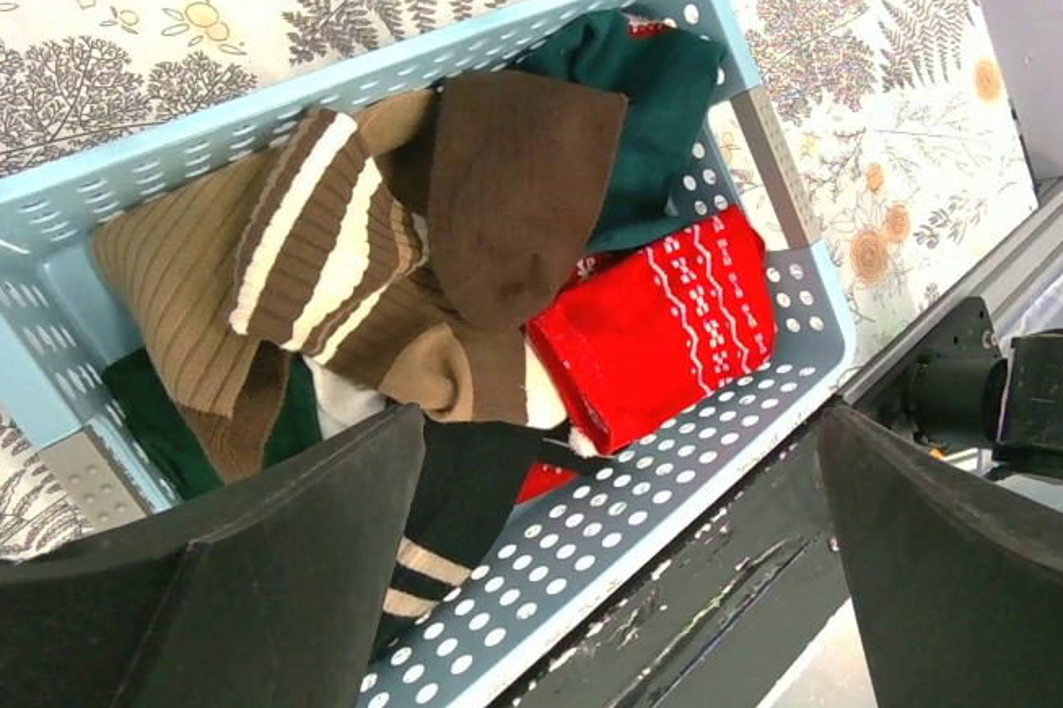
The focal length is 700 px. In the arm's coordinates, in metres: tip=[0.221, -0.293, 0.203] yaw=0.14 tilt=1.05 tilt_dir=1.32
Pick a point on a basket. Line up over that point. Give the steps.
Basket: pixel (36, 251)
Going straight down, the gripper lands at: (383, 390)
Gap right in the image ≈ -0.118 m
Gap up in the image ≈ 0.048 m
Image right, in the arm's axes = (cos(yaw), sin(yaw)) = (cos(0.14), sin(0.14)) = (0.990, 0.140)
Image up, in the arm's axes = (-sin(yaw), cos(yaw)) = (-0.140, 0.990)
Move = gap right × image right + gap up × image up = -0.118 × (0.990, 0.140) + 0.048 × (-0.140, 0.990) = (-0.124, 0.031) m
New position = tip + move = (0.221, -0.293) + (-0.124, 0.031) = (0.097, -0.262) m
Length of the move = √((-0.124)² + 0.031²) = 0.128 m
Already lined up (within 0.02 m)? 0.128 ≥ 0.02, so no
